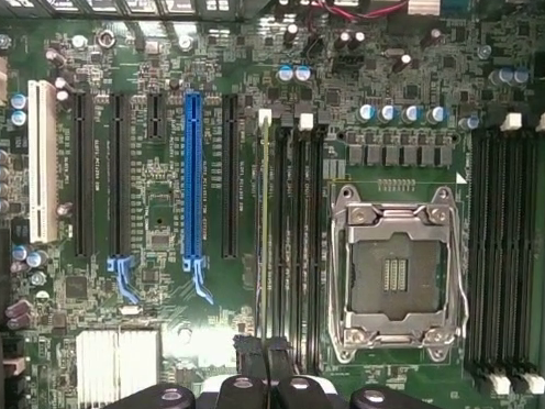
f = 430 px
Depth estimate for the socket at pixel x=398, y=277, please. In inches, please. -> 10
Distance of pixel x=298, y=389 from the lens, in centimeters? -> 11
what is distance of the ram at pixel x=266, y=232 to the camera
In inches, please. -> 10
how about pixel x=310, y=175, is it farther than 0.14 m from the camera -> Yes
